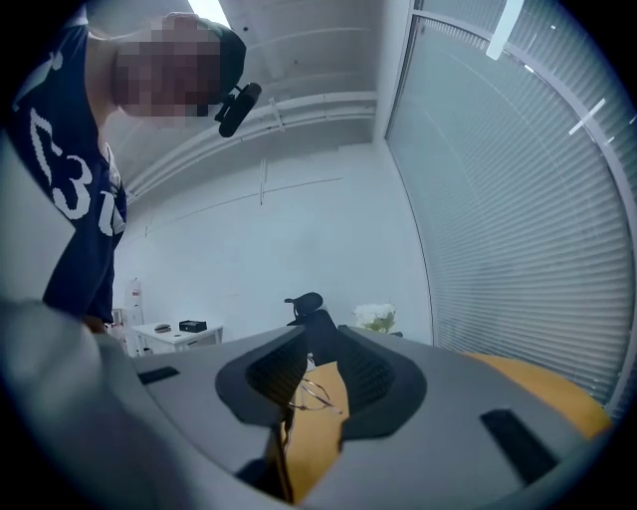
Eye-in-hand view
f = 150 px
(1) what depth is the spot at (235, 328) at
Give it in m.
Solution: 1.32
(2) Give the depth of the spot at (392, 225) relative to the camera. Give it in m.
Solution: 1.32
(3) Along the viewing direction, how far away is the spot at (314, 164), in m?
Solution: 1.56
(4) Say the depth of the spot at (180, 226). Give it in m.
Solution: 1.69
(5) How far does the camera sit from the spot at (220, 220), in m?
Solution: 1.58
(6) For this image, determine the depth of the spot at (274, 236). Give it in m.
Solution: 1.44
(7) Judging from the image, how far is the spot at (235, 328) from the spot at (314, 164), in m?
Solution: 1.94
